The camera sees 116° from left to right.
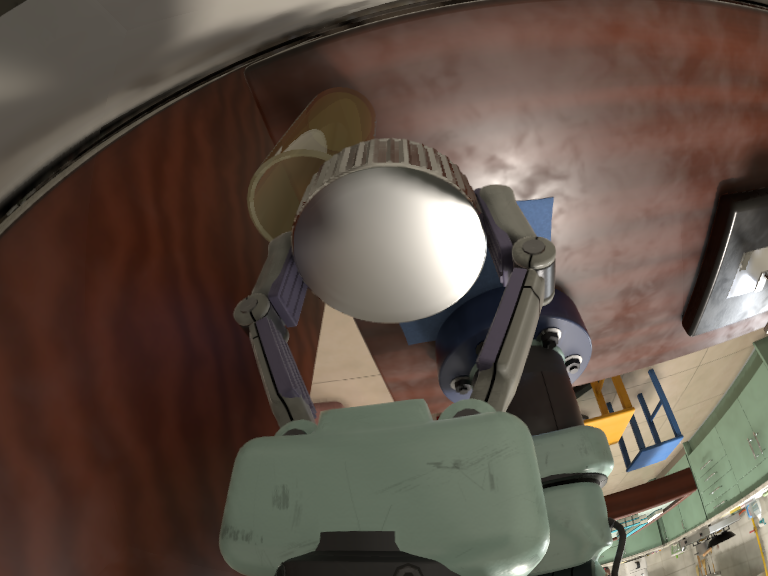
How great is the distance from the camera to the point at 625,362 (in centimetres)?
44.8

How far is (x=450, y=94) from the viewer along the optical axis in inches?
9.51

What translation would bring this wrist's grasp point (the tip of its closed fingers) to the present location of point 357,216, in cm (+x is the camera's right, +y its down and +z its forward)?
(-1.0, -0.6, -1.7)

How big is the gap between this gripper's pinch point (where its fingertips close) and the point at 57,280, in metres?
0.152

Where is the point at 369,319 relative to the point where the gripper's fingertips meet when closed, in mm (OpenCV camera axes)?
(-7, 27, 13)

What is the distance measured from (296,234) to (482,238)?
0.192ft

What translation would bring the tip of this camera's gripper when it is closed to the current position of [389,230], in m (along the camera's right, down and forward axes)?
(0.000, -0.002, -0.013)

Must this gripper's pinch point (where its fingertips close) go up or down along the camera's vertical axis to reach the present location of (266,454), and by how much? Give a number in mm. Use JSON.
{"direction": "down", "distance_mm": 45}

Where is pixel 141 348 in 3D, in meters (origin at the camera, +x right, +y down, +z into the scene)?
(-0.133, 0.033, 0.177)

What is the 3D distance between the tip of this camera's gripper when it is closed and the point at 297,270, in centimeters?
3.3

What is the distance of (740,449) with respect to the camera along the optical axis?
168.3 centimetres

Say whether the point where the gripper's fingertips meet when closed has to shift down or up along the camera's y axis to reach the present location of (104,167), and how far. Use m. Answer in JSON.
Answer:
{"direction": "up", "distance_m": 0.051}

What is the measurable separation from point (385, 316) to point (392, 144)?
6.2cm

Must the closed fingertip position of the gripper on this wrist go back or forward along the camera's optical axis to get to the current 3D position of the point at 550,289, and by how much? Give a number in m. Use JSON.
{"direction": "back", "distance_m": 0.032}

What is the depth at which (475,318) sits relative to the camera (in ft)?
1.144

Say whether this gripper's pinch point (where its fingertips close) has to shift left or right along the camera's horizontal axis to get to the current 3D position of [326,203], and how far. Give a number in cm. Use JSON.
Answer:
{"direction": "left", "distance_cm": 1.9}

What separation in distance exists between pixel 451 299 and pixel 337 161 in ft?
0.202

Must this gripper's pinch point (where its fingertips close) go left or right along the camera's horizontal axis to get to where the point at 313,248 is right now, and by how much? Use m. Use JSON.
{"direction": "left", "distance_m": 0.025}

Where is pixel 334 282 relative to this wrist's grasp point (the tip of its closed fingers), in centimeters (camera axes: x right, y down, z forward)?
(-1.9, 1.4, 0.1)

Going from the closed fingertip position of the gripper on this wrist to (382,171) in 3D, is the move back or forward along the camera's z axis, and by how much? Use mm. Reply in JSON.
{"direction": "back", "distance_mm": 26}
